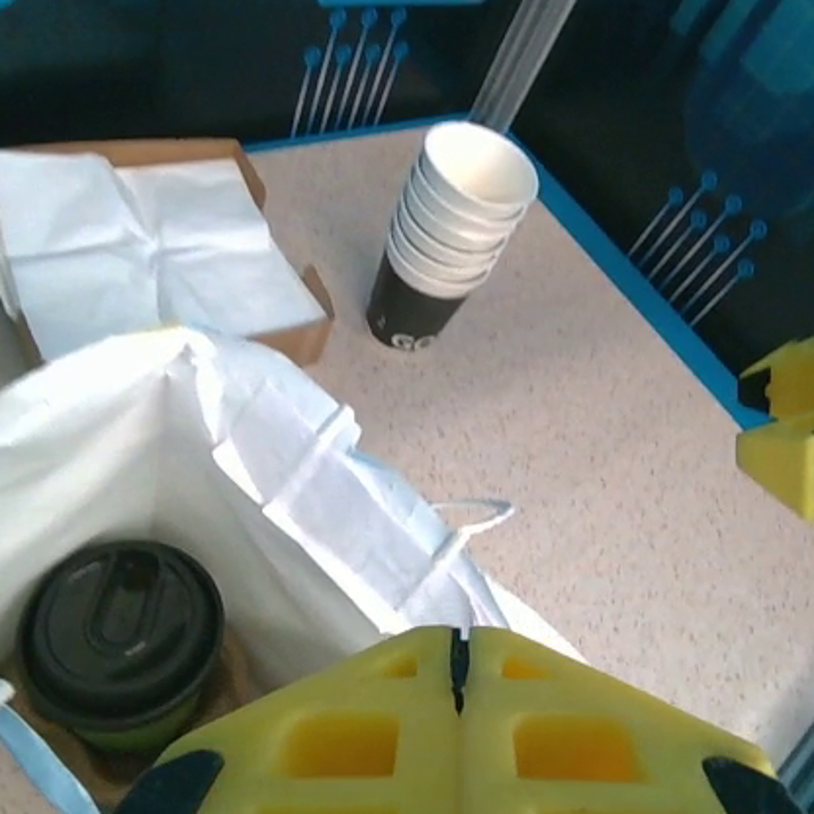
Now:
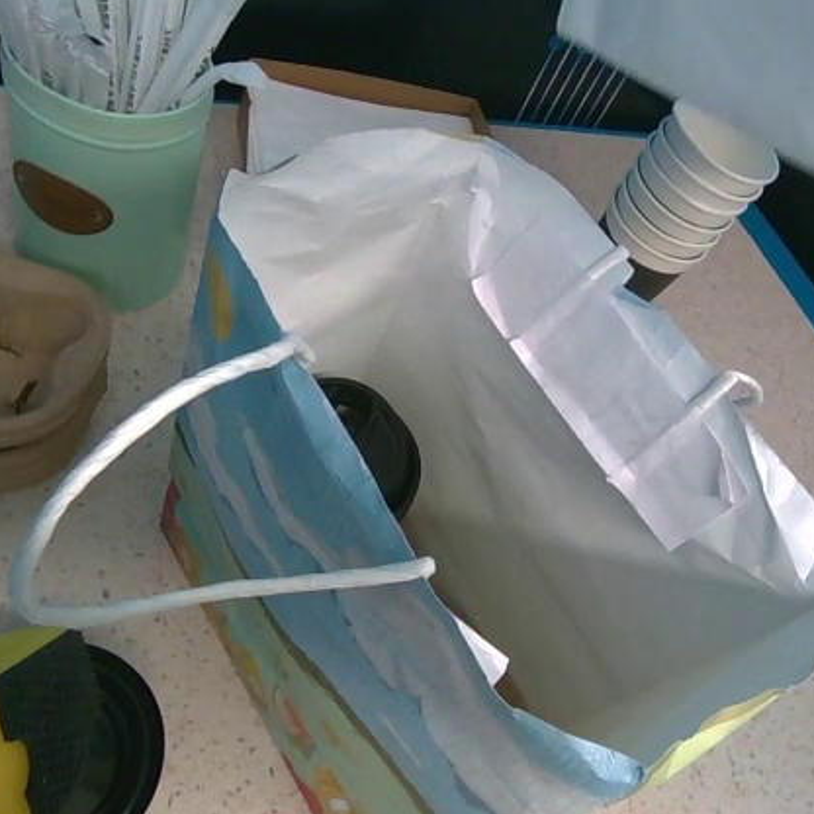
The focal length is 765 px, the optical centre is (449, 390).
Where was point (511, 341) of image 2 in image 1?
[264, 507]
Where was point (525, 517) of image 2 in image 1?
[333, 635]
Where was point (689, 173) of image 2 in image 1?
[450, 208]
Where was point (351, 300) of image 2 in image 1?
[105, 474]
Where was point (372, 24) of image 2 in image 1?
[105, 80]
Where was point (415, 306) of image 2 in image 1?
[177, 459]
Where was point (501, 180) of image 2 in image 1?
[219, 352]
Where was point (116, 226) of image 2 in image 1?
out of view
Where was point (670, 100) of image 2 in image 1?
[445, 84]
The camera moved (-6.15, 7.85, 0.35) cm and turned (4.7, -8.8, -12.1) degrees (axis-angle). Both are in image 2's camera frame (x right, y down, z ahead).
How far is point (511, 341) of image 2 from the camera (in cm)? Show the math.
In image 1: (264, 507)
Lens distortion: small
Corrected for the turn = (264, 507) rotated by (-4.7, 8.8, 12.1) degrees = (356, 539)
Parallax in y = 539 − 341 = 198 px
Pixels from centre = 539 − 390 = 149 px
Depth = (focal length × move down − pixels from centre × move ahead) / parallax = (765 × 7.85 − 149 × 0.35) / 198 = (6005.25 − 52.15) / 198 = 5953.1 / 198 = 30.1 cm
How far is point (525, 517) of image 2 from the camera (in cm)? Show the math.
In image 1: (333, 635)
Lens distortion: small
Corrected for the turn = (333, 635) rotated by (-4.7, 8.8, 12.1) degrees = (393, 683)
Parallax in y = 683 − 517 = 166 px
Pixels from centre = 683 − 390 = 293 px
Depth = (focal length × move down − pixels from centre × move ahead) / parallax = (765 × 7.85 − 293 × 0.35) / 166 = (6005.25 − 102.55) / 166 = 5902.7 / 166 = 35.6 cm
